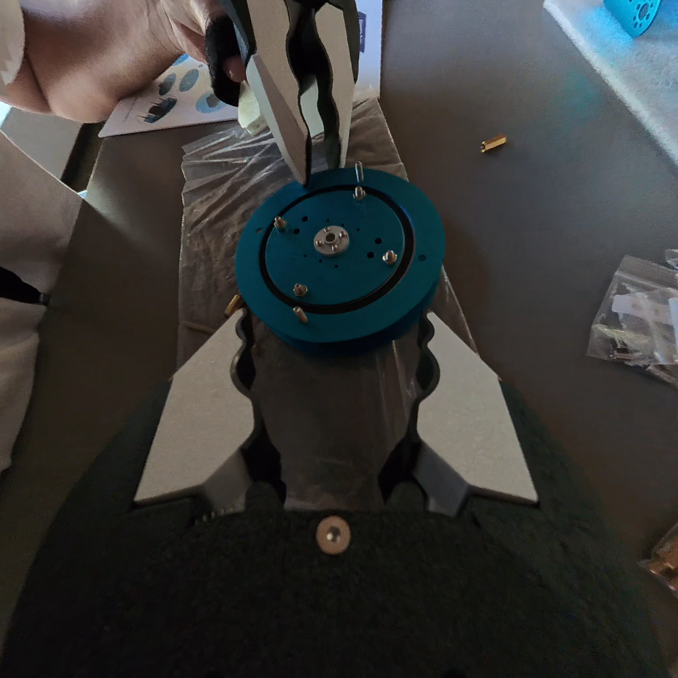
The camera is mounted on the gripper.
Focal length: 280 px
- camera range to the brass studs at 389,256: 15 cm
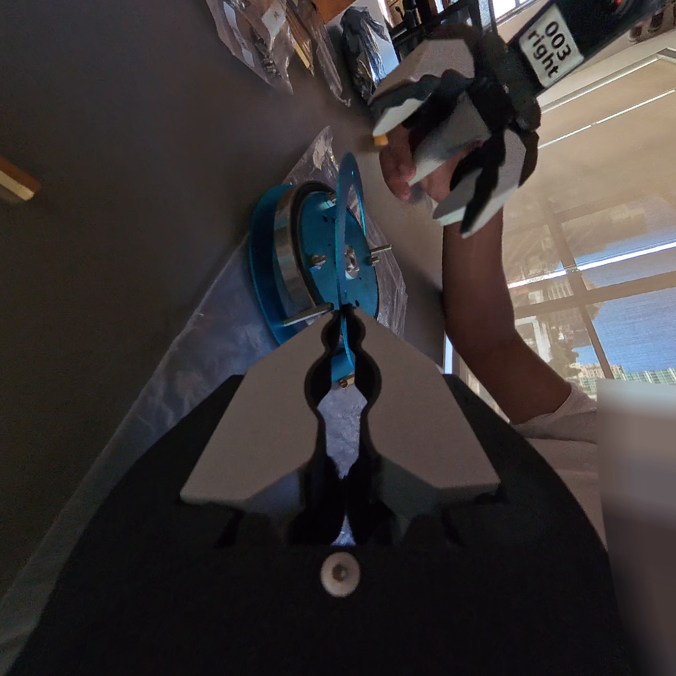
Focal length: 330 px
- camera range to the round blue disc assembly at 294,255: 15 cm
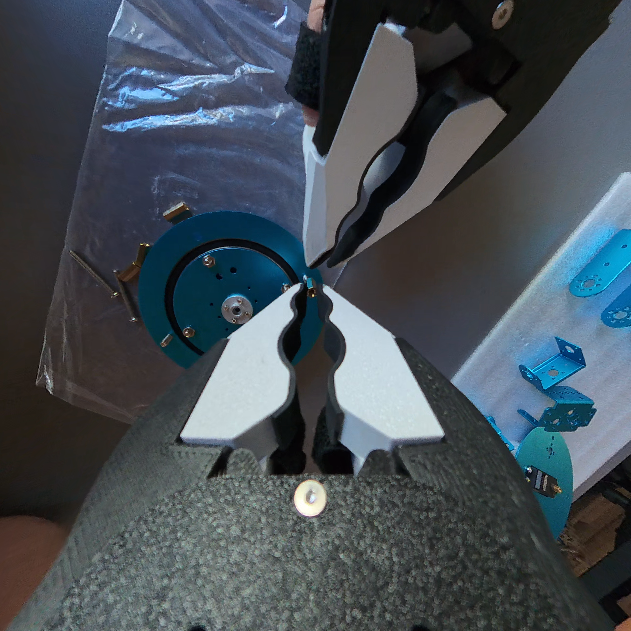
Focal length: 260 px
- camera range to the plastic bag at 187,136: 16 cm
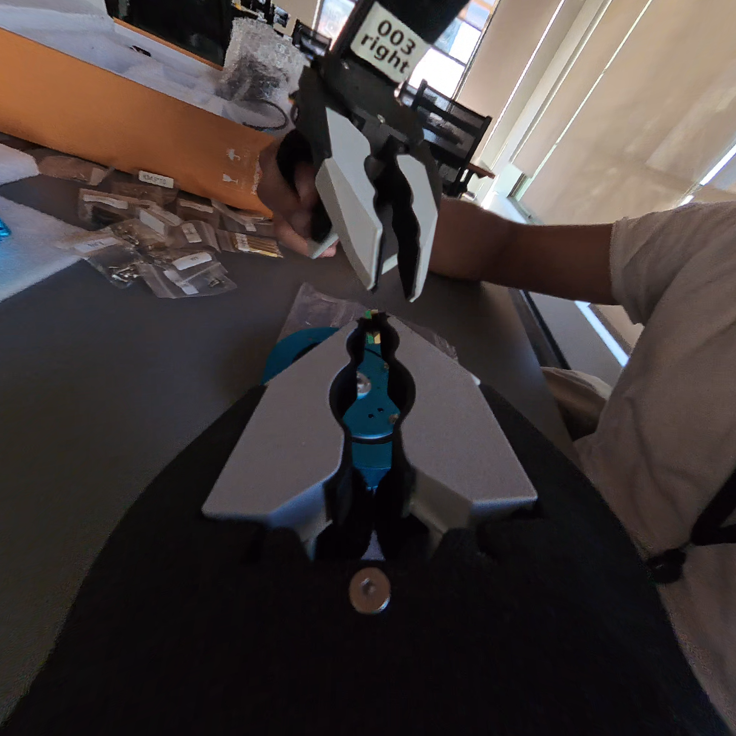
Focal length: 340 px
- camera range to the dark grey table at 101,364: 20 cm
